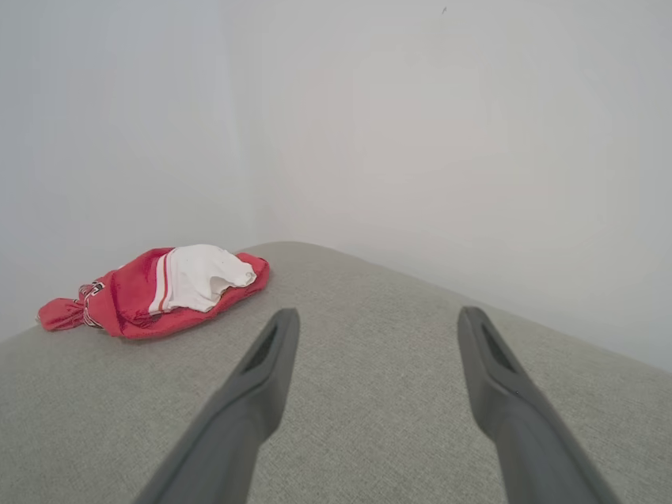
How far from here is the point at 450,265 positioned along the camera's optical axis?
651 millimetres

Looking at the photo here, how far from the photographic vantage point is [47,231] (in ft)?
2.80

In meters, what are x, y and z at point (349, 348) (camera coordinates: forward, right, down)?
(0.379, 0.013, 0.095)

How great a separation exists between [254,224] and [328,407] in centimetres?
85.1

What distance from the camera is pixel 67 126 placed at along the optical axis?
83.5cm

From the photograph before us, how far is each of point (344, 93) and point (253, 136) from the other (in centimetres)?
32.3

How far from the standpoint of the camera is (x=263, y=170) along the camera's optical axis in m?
0.97

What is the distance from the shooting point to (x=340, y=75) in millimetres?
713

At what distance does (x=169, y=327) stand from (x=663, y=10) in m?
0.61

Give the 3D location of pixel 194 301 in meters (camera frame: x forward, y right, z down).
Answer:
(0.447, -0.157, 0.056)

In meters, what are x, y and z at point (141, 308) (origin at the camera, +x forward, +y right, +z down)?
(0.439, -0.210, 0.062)

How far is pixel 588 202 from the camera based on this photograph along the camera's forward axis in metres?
0.48

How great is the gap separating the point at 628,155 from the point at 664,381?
266mm

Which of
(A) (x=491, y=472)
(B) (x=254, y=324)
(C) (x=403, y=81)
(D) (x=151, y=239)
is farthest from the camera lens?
(D) (x=151, y=239)

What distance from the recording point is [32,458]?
12.46 inches

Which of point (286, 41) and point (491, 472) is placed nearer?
point (491, 472)

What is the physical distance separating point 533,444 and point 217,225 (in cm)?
107.1

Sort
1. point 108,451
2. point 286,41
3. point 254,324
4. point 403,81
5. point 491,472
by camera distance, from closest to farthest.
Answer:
point 491,472
point 108,451
point 254,324
point 403,81
point 286,41

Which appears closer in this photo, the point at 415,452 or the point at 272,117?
the point at 415,452

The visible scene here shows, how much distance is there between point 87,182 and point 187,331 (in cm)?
61.3

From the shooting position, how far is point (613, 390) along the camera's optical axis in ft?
1.00

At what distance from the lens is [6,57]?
75.4 cm

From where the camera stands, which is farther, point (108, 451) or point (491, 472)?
point (108, 451)
